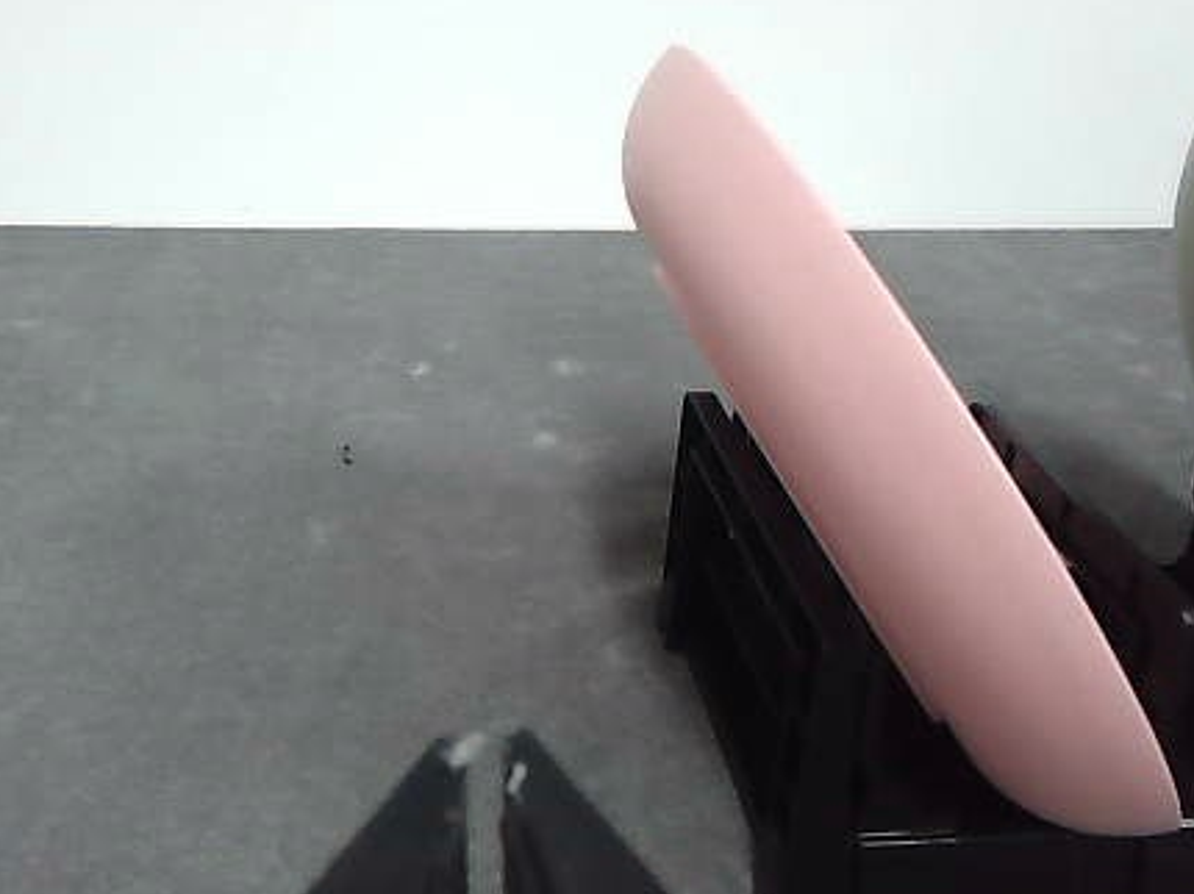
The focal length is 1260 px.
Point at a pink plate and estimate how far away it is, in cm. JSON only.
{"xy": [945, 556], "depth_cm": 19.9}
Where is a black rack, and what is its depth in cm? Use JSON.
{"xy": [876, 820], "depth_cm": 27.7}
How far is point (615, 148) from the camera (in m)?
0.719
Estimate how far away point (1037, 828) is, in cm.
28.2
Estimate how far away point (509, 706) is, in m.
0.346
